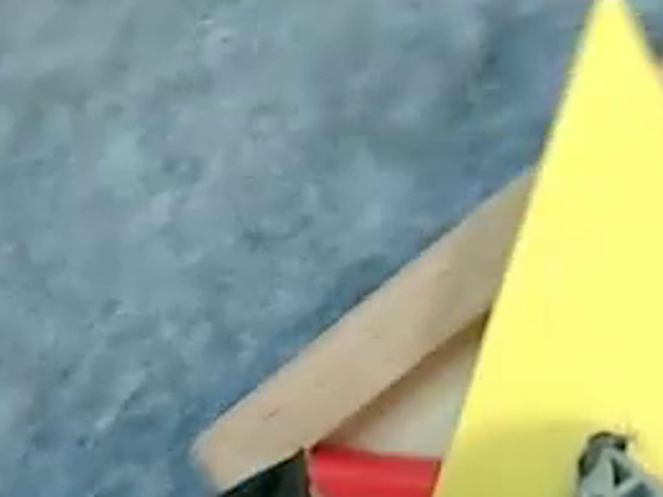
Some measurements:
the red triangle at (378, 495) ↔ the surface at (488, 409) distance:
2.0 cm
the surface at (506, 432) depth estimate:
12.8 cm
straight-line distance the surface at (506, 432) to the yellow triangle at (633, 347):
1.7 cm
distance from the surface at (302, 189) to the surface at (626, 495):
5.6 cm
